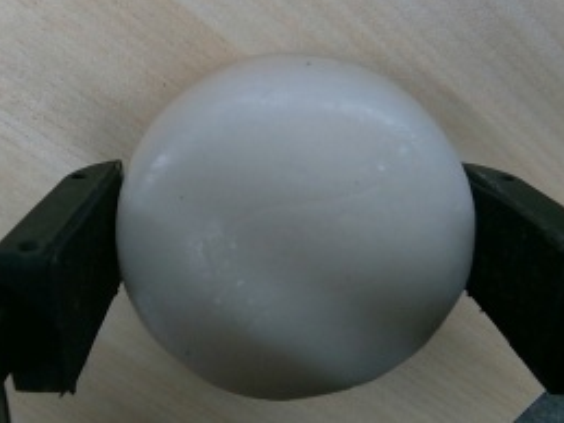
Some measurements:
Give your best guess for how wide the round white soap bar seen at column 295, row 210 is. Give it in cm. 5.6 cm
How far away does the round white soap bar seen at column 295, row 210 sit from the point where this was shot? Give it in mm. 68 mm
